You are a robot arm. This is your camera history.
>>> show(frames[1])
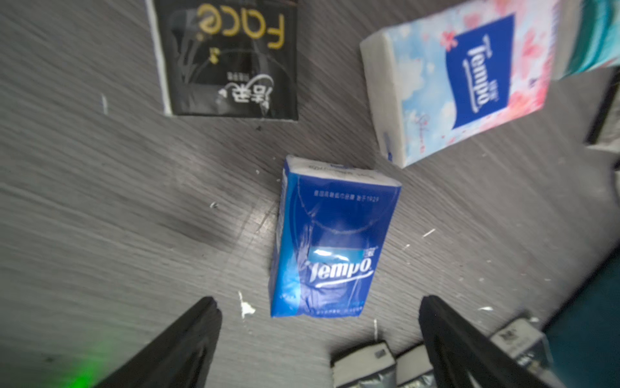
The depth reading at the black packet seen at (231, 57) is 7.2 centimeters.
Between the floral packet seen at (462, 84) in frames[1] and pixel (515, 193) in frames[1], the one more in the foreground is the floral packet seen at (462, 84) in frames[1].
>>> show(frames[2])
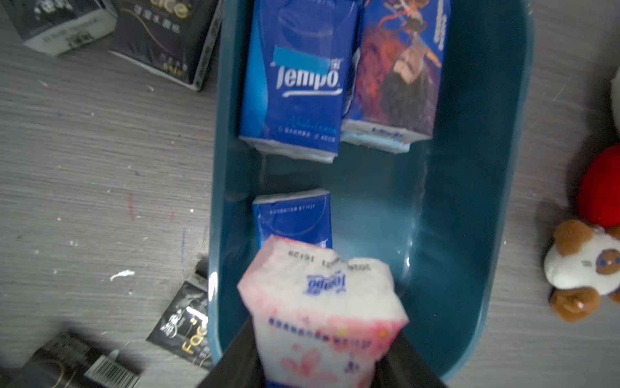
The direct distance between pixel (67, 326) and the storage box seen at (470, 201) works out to 29.0 centimeters.
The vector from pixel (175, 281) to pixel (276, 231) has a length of 10.1 centimeters.
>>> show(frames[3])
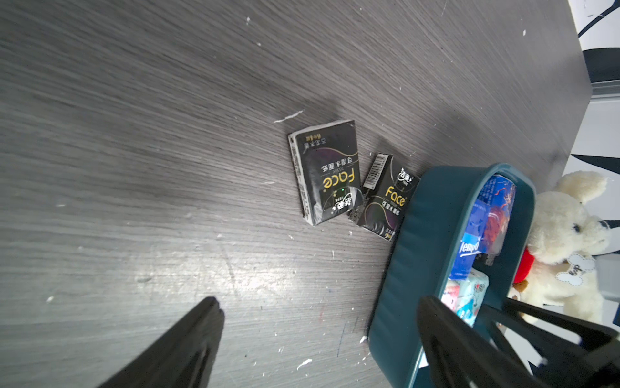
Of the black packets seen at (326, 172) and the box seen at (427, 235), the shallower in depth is the black packets.
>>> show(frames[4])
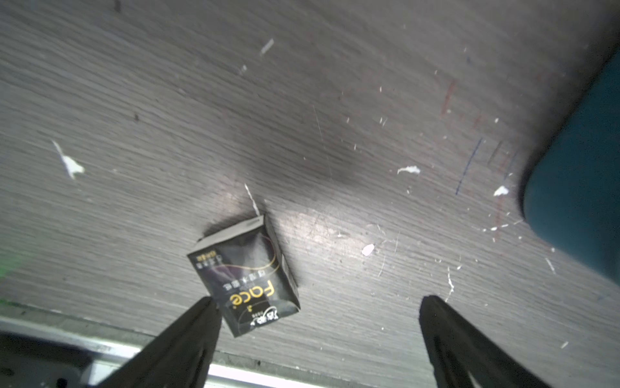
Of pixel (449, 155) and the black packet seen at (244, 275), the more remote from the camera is pixel (449, 155).
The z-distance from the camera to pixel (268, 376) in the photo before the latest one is 18.9 centimeters.
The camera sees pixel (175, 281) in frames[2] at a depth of 16.5 centimeters.
